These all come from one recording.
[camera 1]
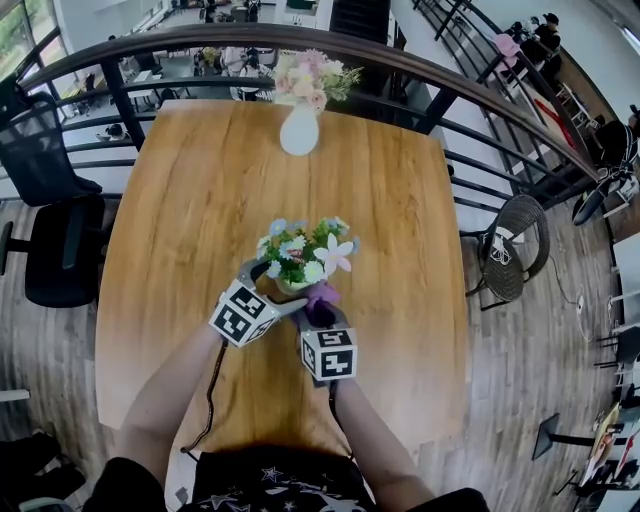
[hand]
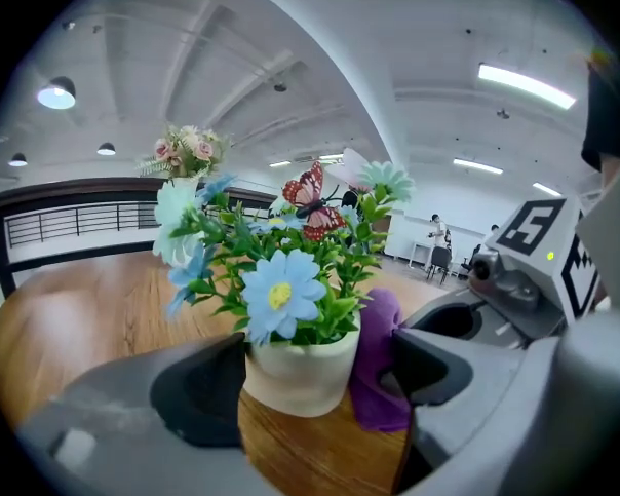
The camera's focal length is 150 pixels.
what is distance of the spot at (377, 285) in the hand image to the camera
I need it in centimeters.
38.2 cm
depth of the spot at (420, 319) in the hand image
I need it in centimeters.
11.6 cm
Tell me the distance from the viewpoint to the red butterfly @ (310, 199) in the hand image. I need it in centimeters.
8.5 cm
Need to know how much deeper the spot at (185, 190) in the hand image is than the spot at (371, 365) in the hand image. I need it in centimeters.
18.8 cm
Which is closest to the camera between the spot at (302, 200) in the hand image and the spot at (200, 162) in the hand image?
the spot at (302, 200) in the hand image
